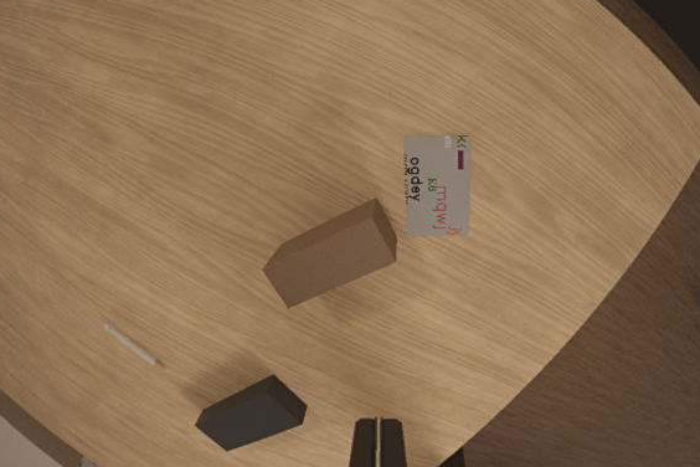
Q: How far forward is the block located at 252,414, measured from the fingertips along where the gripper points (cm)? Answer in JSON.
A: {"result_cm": 20.0}
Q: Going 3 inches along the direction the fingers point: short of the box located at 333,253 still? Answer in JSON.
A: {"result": true}
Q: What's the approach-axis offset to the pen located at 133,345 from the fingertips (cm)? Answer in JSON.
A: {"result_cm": 23.1}
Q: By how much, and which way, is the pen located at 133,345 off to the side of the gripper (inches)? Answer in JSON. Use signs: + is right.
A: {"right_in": -12.7}
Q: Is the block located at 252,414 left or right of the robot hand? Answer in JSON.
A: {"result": "left"}
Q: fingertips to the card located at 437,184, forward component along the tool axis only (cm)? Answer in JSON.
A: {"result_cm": 22.5}
